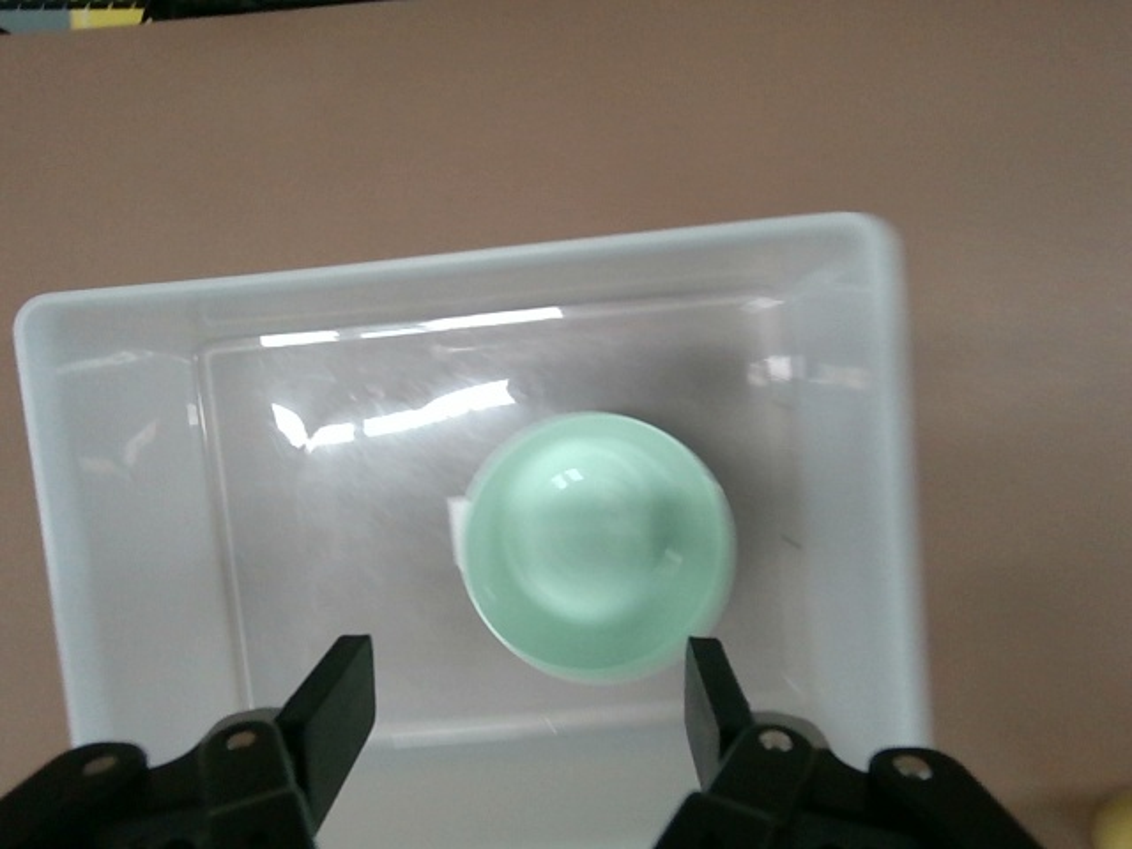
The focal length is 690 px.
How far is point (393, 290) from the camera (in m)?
0.290
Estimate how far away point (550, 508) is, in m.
0.356
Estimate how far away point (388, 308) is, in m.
0.327
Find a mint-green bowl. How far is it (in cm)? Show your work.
Location: (598, 531)
Endpoints: (464, 547), (733, 547)
Size in pixels = 733 - 464 = 269 px
True size: about 12.7 cm
Depth = focal length * true size / size in pixels = 690 * 12.7 / 269 = 32.6 cm
